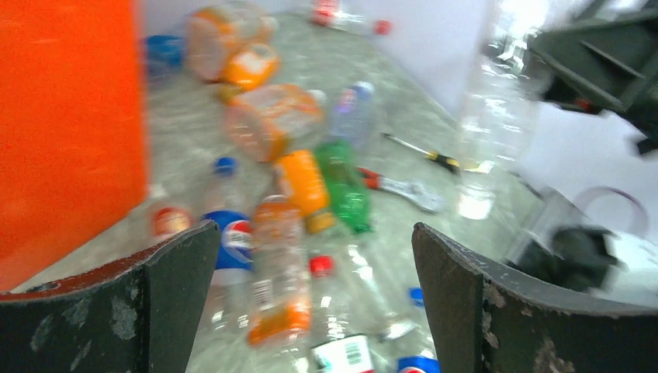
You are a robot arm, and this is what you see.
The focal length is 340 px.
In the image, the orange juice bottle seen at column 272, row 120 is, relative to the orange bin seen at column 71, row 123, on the right.
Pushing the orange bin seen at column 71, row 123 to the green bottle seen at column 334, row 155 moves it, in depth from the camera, farther
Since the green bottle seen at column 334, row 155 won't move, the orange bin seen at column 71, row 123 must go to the right in the image to meet it.
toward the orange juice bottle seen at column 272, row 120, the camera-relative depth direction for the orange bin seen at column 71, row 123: farther
